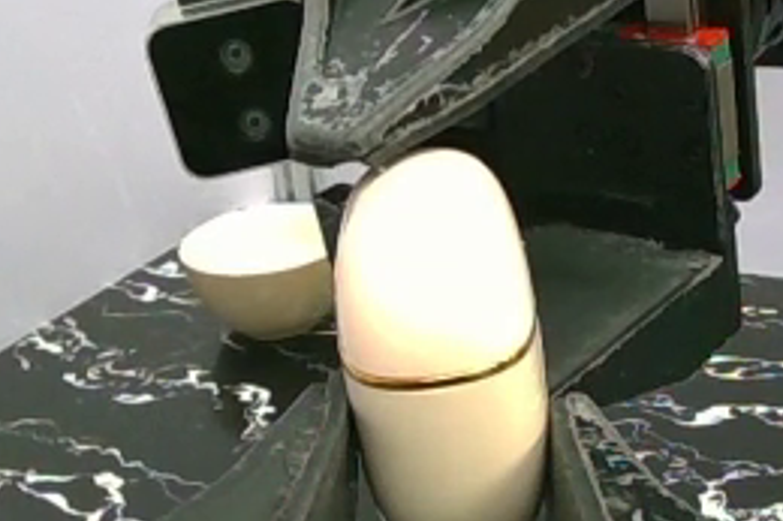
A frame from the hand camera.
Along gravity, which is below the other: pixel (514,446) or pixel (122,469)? pixel (122,469)
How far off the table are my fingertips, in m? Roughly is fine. 0.28
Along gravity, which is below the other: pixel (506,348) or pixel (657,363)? pixel (657,363)
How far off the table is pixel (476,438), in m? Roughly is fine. 0.29
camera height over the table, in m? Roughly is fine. 0.36
